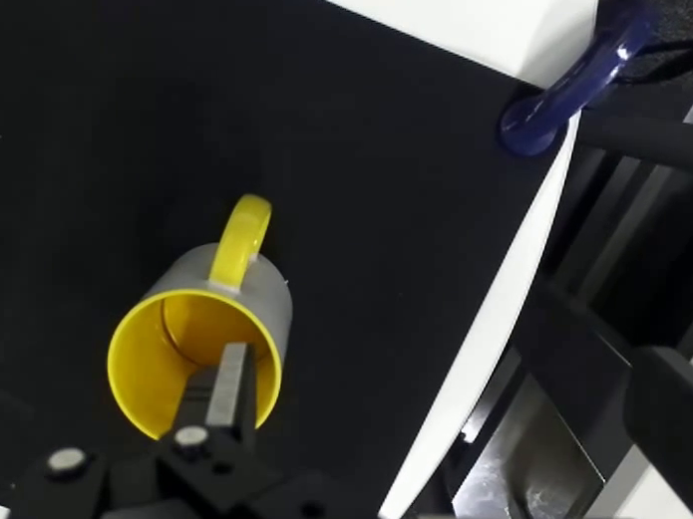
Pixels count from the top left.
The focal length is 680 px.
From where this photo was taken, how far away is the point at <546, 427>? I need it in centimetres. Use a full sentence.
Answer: The range from the camera to the point at <546, 427> is 89.9 cm.
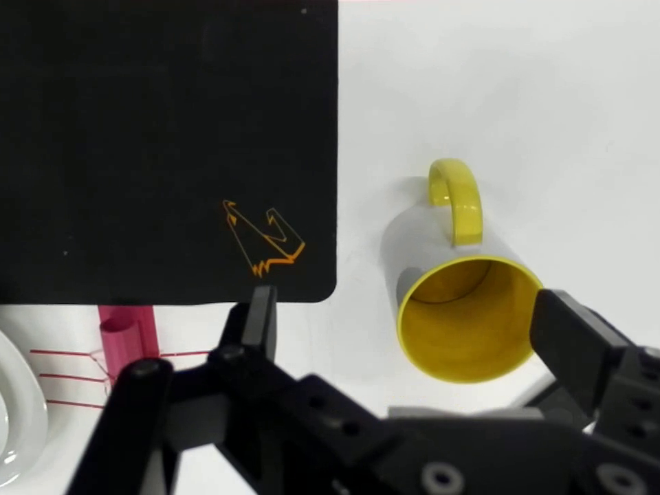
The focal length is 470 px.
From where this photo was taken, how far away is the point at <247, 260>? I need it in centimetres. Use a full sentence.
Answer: The range from the camera to the point at <247, 260> is 34.6 cm.
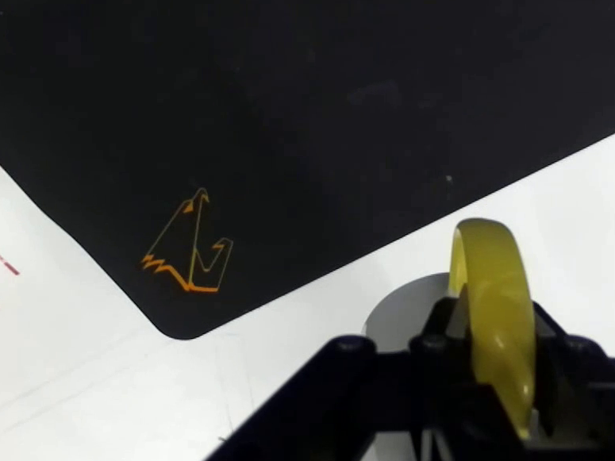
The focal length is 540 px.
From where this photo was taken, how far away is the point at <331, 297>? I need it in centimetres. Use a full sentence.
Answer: The range from the camera to the point at <331, 297> is 32.8 cm.
